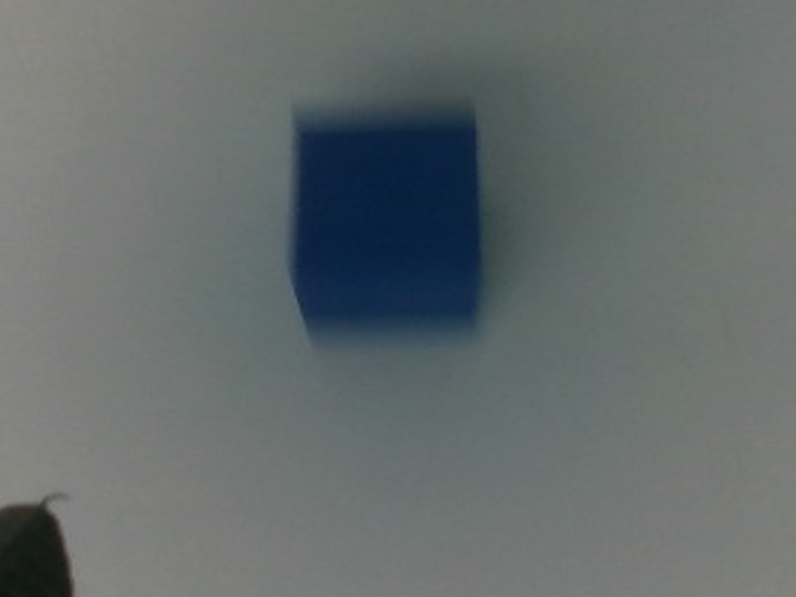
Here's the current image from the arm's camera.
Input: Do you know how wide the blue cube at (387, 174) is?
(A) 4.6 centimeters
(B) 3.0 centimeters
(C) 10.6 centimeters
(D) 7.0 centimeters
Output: (A)
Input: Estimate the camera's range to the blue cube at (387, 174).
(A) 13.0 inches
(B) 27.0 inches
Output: (A)
